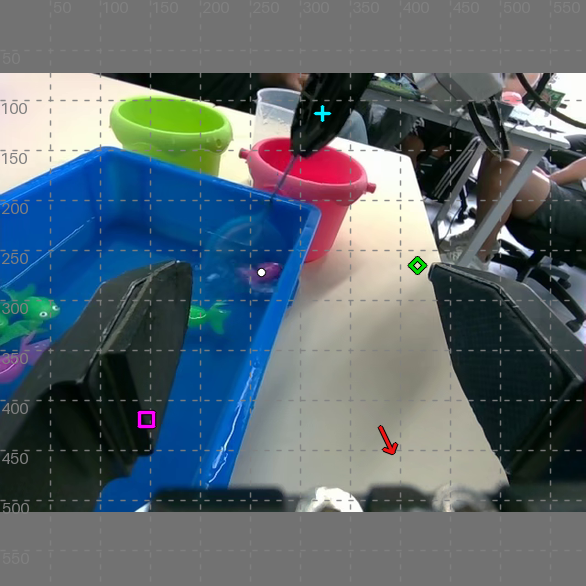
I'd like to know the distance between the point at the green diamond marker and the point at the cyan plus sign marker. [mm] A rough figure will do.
Approx. 223 mm
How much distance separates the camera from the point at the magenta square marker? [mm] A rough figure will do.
Approx. 66 mm
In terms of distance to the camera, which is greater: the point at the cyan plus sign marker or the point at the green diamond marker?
The point at the green diamond marker
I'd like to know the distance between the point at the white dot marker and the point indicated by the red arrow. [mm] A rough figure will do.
Approx. 166 mm
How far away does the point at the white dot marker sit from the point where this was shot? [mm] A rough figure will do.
Approx. 303 mm
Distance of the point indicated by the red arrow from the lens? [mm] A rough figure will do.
Approx. 234 mm
